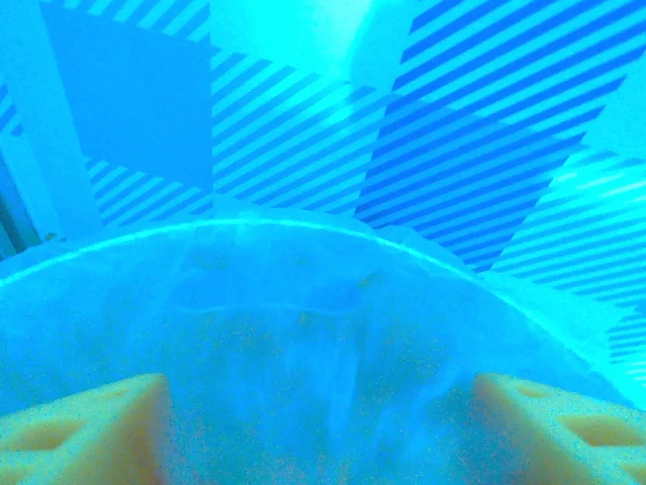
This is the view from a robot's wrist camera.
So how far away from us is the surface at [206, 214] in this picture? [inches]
10.2 in.
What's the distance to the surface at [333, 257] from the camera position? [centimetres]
17.4 cm.
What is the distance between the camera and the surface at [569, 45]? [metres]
0.154 m.
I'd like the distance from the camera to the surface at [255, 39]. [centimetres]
17.9 cm.
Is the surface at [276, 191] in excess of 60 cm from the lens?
No.
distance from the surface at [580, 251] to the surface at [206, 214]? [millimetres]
223 mm.
